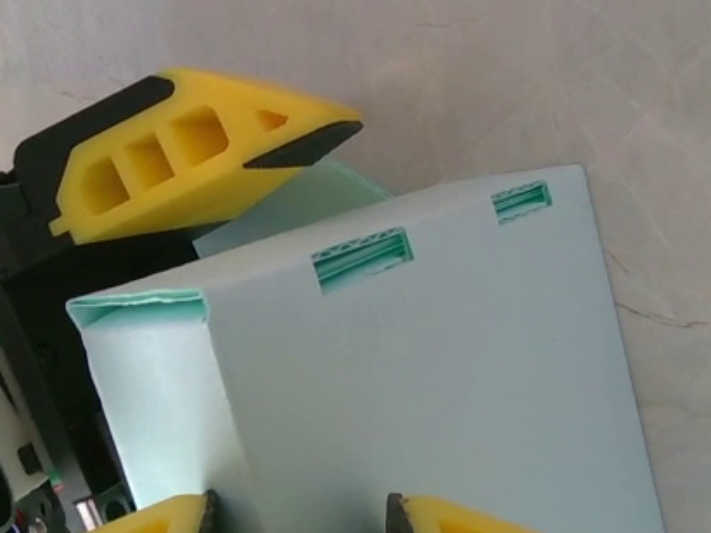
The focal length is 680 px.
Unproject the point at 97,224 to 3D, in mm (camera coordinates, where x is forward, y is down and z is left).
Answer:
(138, -9, 54)

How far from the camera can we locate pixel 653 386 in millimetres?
151

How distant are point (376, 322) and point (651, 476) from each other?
0.295ft

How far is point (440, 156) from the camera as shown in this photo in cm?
17.1

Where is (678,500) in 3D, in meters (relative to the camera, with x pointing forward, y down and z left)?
(0.154, 0.051, -0.070)

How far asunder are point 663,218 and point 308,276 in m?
0.085

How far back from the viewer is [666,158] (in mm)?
138

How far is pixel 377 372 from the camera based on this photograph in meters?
0.099

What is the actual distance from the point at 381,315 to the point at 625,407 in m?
0.075

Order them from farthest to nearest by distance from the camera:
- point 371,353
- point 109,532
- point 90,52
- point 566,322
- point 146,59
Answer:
point 90,52, point 146,59, point 566,322, point 371,353, point 109,532

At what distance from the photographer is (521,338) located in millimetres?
125

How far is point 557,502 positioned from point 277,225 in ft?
0.362

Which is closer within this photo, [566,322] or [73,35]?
[566,322]

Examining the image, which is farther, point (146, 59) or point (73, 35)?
point (73, 35)

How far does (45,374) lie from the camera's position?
5.63 inches

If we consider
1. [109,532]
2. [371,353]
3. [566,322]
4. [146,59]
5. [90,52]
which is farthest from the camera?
[90,52]

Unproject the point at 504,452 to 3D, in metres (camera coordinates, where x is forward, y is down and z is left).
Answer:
(0.118, 0.032, -0.025)

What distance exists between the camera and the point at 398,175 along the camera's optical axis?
0.181 metres

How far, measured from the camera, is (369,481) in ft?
0.313

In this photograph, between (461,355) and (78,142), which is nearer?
(461,355)

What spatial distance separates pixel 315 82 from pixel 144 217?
2.88 inches

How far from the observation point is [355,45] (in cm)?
17.9

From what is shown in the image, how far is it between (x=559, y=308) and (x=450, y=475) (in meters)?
0.043
